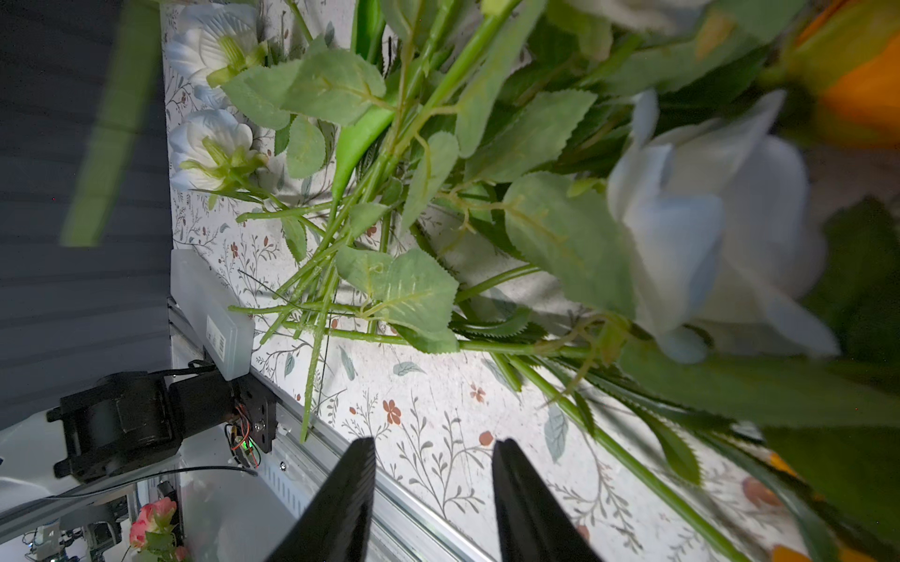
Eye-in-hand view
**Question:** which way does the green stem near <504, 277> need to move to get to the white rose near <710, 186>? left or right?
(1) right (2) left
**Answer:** (1)

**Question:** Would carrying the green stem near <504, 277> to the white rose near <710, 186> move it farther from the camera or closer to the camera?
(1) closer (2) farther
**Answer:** (1)

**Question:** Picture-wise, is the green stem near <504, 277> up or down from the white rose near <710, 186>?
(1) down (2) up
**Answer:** (1)

